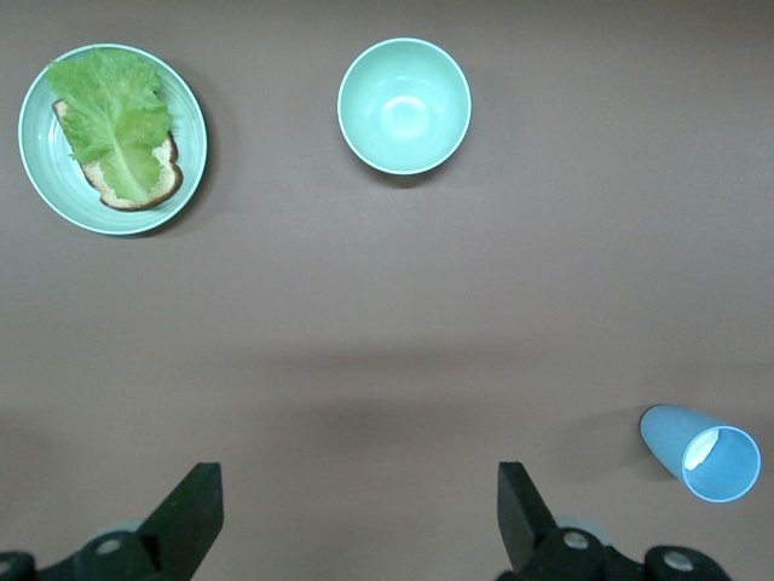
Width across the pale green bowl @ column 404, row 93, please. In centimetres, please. 13.9cm
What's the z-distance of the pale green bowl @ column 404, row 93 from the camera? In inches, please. 20.4in
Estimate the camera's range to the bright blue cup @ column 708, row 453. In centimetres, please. 52.4cm
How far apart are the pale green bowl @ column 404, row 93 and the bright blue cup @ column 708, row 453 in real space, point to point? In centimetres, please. 52.8cm
